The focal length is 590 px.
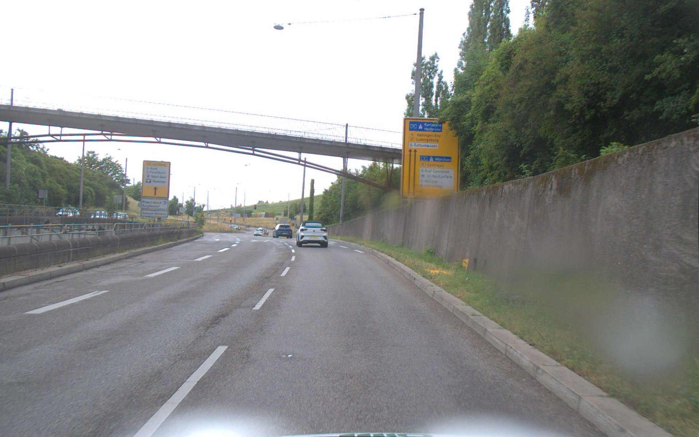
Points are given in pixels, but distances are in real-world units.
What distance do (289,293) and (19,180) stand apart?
5464cm

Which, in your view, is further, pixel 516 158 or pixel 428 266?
pixel 516 158

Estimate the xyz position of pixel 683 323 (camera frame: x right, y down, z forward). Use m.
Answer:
(3.38, 1.06, 6.04)

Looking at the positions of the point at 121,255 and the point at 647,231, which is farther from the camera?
the point at 121,255

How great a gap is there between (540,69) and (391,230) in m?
21.7

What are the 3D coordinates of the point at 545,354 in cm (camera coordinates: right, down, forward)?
(204, 143, 630)

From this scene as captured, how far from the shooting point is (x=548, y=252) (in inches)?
401

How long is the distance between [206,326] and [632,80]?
7.88 m

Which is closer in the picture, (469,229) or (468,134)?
(469,229)

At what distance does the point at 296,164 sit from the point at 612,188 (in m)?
37.9

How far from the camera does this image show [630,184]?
25.0ft

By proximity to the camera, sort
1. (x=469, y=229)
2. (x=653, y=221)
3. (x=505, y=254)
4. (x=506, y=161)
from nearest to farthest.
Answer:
(x=653, y=221), (x=505, y=254), (x=469, y=229), (x=506, y=161)

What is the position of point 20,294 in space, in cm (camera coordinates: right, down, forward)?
(-646, 146, 1134)

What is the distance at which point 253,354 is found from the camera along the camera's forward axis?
677 cm

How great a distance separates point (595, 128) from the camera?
12.0m

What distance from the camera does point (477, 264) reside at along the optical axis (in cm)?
1487

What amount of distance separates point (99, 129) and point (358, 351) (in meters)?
40.8

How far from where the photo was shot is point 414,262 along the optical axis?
1814 cm

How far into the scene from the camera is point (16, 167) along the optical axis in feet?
208

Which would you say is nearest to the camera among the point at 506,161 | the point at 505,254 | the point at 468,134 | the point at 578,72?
the point at 578,72

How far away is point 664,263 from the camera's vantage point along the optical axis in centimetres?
656

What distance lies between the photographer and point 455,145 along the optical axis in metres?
27.5

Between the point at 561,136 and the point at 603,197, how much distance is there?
568 cm
